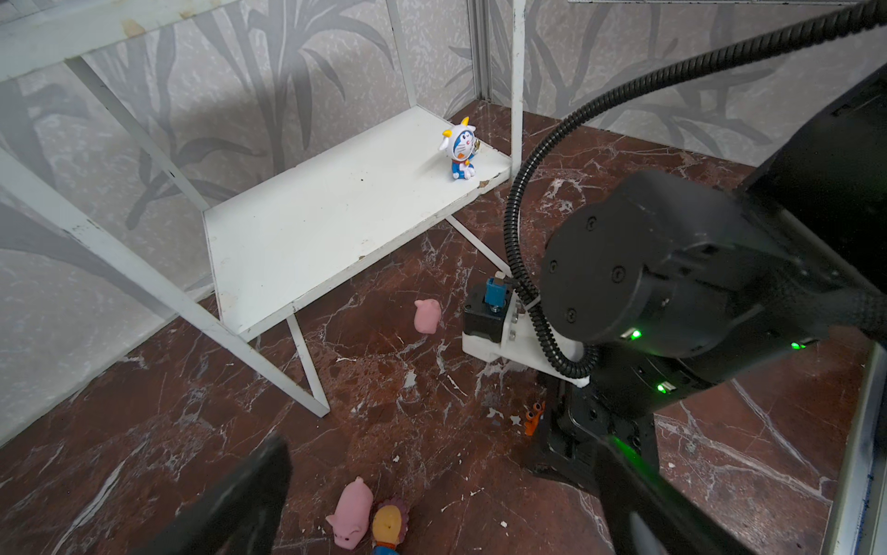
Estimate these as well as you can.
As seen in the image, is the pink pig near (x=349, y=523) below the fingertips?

Yes.

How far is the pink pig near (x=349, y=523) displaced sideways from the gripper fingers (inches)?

3.1 in left or so.

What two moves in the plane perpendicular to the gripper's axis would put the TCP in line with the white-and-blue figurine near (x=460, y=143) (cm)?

Move 2.0 cm right and 6.2 cm up.

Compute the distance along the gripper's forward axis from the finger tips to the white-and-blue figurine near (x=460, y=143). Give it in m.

Something like 0.237 m.

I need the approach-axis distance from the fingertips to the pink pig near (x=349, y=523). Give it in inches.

It's 3.6 in.

